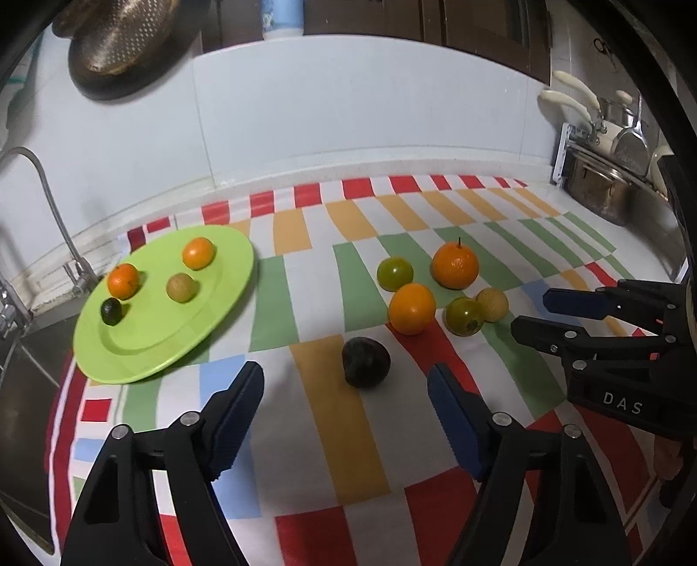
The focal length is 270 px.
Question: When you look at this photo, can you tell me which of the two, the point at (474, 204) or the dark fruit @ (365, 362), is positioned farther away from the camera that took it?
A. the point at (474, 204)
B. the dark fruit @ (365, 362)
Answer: A. the point at (474, 204)

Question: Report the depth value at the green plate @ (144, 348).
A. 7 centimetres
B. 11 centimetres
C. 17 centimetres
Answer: C. 17 centimetres

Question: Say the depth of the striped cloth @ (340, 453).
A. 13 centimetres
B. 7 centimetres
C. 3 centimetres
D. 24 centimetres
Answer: A. 13 centimetres

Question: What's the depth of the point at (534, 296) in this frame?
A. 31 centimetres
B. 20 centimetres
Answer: B. 20 centimetres

